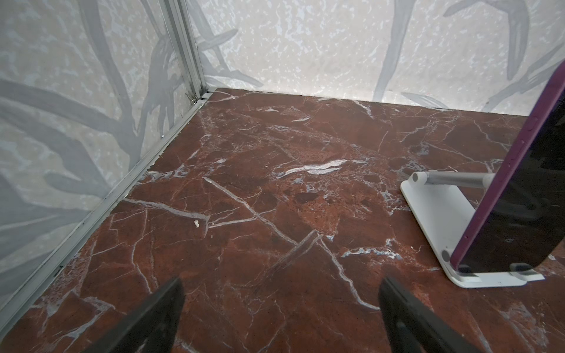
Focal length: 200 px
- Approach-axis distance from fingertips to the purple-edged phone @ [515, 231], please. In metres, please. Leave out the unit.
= 0.045
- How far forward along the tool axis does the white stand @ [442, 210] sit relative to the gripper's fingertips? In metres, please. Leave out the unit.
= 0.107
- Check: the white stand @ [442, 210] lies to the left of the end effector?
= no
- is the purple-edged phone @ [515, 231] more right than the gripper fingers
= yes
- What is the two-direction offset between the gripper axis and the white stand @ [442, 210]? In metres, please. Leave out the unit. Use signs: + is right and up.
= [0.171, -0.035]
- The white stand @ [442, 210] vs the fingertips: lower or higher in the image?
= higher
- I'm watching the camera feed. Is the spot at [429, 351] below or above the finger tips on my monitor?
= below
